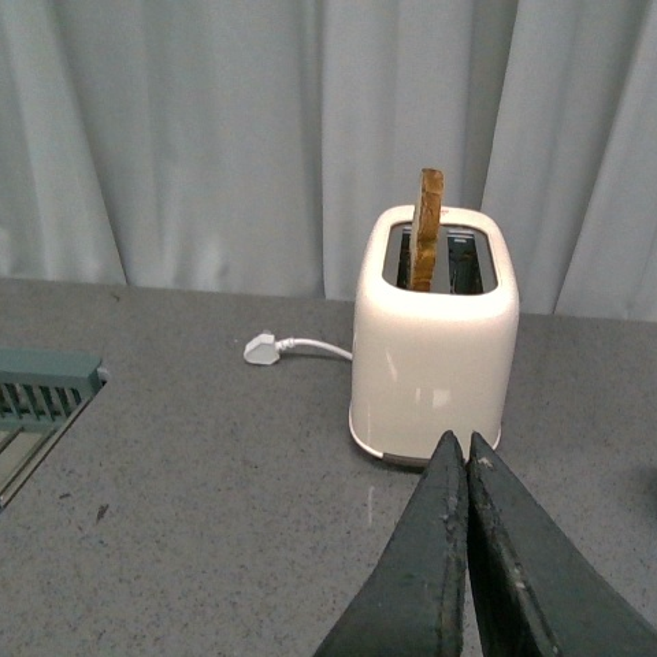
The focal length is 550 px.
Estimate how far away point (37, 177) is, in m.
0.661
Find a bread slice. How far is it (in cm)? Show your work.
Pixel: (427, 211)
Edges: (417, 291), (432, 168)
Apparent size = sqrt((432 - 417)**2 + (291 - 168)**2) = 124 px
Real size ~ 9.6 cm
Distance = focal length * real size / apparent size = 550 * 9.6 / 124 = 42.6 cm
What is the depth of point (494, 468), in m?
0.085
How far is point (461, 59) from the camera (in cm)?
57.5
